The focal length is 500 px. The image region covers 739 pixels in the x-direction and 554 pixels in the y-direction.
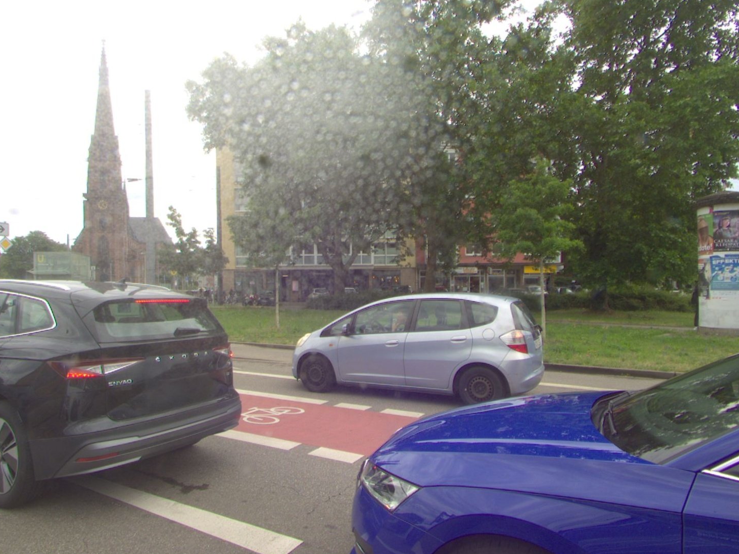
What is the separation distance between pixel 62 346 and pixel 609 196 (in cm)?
2568

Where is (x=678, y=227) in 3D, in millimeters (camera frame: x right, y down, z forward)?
(14000, -2136, 24393)

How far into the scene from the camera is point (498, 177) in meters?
23.2

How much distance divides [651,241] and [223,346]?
25958 millimetres

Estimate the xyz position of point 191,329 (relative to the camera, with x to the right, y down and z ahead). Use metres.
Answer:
(-1.42, 0.40, 3.86)

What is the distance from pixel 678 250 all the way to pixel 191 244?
24.0m

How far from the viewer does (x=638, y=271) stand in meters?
24.9

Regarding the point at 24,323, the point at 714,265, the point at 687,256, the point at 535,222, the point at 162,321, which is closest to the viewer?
the point at 24,323

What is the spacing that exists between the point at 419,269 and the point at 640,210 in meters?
23.2

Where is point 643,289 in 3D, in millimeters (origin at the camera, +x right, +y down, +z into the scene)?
(14006, 622, 27340)

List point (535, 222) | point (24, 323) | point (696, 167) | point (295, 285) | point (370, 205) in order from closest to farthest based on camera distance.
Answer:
1. point (24, 323)
2. point (535, 222)
3. point (696, 167)
4. point (370, 205)
5. point (295, 285)

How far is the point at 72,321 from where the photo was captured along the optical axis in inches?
131

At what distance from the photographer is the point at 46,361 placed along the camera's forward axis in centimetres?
323

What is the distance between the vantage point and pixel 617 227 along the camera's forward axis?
26589 mm

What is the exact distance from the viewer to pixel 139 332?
11.6ft

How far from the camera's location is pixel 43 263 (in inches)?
1406

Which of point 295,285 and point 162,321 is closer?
point 162,321

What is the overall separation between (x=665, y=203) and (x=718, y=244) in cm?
1153

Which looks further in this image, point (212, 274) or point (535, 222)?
point (212, 274)

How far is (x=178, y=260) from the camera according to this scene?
2770 centimetres

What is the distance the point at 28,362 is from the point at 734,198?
60.2ft

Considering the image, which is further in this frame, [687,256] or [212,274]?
[212,274]

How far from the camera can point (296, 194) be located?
35552 millimetres
